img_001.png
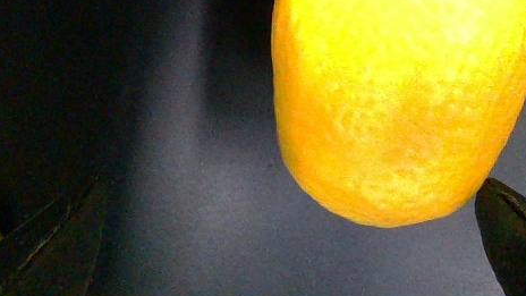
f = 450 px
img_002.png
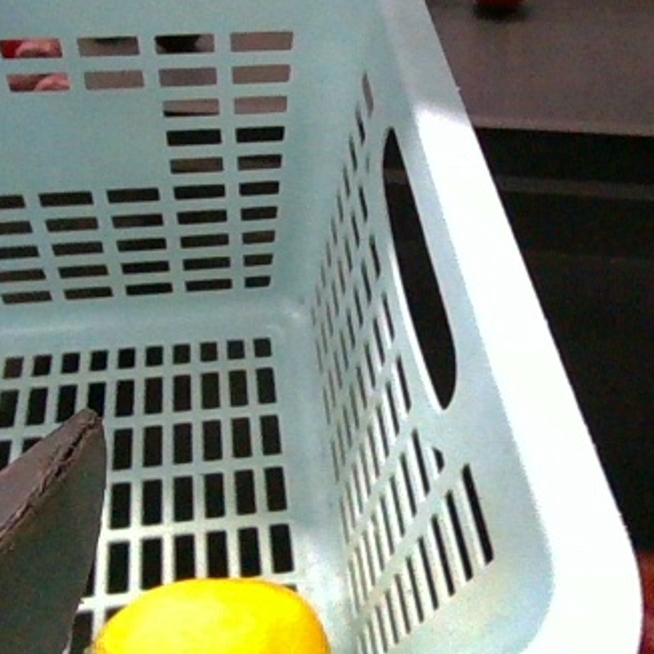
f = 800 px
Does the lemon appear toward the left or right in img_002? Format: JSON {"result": "left"}
